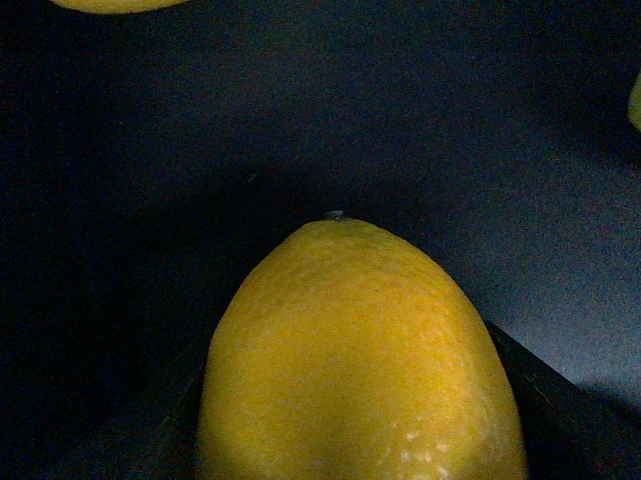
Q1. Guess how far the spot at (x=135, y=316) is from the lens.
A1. approximately 120 mm

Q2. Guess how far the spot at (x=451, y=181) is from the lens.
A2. approximately 117 mm

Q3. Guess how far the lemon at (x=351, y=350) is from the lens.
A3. approximately 64 mm

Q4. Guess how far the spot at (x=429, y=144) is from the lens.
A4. approximately 119 mm

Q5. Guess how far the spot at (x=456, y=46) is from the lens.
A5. approximately 121 mm

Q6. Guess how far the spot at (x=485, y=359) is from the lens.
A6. approximately 71 mm

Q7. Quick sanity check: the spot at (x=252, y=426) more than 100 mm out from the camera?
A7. no

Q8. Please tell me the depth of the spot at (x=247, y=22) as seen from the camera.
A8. approximately 126 mm

